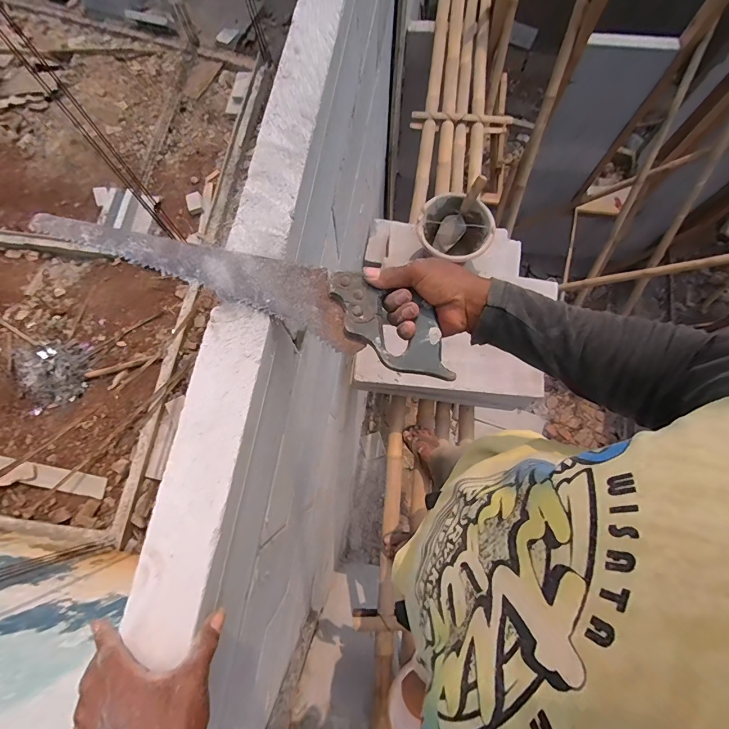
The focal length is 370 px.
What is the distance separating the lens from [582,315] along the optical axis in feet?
1.172

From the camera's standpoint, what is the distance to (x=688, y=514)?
0.527 ft

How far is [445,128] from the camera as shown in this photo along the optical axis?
6.058 feet

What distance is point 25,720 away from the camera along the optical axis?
1211mm

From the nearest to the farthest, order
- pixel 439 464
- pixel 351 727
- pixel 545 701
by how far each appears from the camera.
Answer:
pixel 545 701 < pixel 439 464 < pixel 351 727

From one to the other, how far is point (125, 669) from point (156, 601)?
0.052 m

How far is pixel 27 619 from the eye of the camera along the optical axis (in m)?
1.980

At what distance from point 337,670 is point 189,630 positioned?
138.9 centimetres

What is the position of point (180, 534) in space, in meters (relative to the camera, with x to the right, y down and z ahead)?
(-0.190, 0.174, 0.383)

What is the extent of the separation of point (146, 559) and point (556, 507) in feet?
1.258

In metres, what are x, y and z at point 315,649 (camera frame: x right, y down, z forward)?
(-0.221, 1.282, 1.672)

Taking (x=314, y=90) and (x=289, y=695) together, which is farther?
(x=289, y=695)

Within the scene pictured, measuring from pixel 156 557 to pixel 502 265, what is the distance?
1395mm

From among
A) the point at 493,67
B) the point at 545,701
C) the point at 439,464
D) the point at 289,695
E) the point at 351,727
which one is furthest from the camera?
the point at 493,67

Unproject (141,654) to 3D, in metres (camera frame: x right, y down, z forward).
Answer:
(-0.208, 0.270, 0.347)

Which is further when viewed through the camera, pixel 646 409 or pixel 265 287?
pixel 265 287

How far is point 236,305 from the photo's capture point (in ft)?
1.429

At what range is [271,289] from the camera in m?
0.427

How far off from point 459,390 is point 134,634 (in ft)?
3.382

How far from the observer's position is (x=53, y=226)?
0.469m

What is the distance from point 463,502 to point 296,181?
1.410 feet

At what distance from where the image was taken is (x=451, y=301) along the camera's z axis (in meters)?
0.381

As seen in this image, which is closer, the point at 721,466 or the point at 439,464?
the point at 721,466
